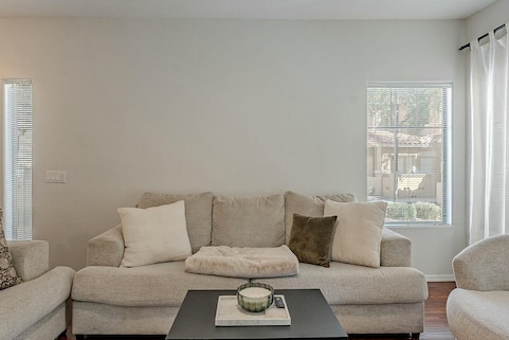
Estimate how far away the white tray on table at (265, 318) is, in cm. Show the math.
Edge pixels: (215, 311), (288, 310)
Actual span: about 35.6 cm
Apparent span = sqrt((288 - 215)^2 + (311 - 310)^2) = 73 px
Focal length: about 370 px
Depth = focal length * actual span / apparent span = 370 * 35.6 / 73 = 180.4 cm
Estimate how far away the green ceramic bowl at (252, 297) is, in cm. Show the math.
Edge pixels: (236, 294), (274, 294)
Actual span: about 19.4 cm
Apparent span = 274 - 236 = 38 px
Depth = focal length * actual span / apparent span = 370 * 19.4 / 38 = 188.9 cm
